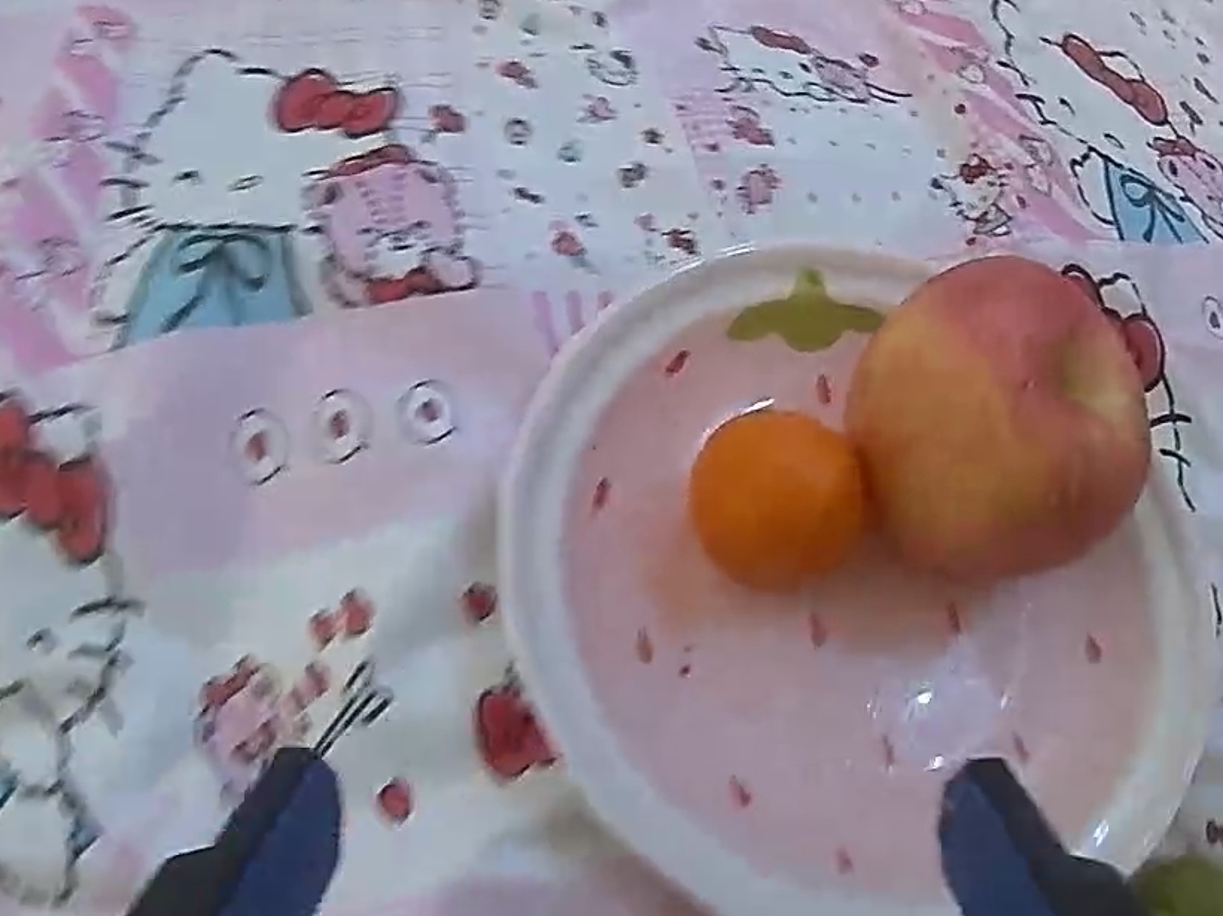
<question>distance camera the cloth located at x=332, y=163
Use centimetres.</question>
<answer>24.9 cm.</answer>
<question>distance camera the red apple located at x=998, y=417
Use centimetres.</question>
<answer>19.1 cm.</answer>
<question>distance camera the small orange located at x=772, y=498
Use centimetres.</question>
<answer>20.8 cm.</answer>
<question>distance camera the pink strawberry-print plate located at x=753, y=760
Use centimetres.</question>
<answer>21.7 cm.</answer>
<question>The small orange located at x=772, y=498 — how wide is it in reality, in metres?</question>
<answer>0.043 m.</answer>
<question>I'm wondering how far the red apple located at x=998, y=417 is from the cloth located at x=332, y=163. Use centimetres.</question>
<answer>19.9 cm.</answer>
